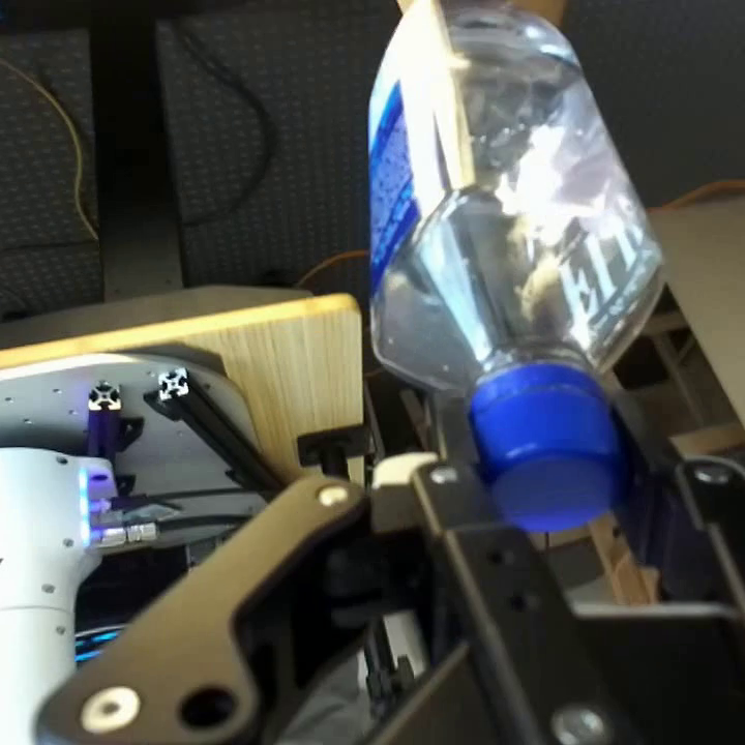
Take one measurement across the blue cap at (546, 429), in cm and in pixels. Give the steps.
True span ≈ 3.5 cm
Opposite edges: (530, 364), (571, 527)
Span in pixels = √((571 − 530)² + (527 − 364)²) = 168 px
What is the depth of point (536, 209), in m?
0.176
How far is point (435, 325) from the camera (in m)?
0.180
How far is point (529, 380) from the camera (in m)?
0.155
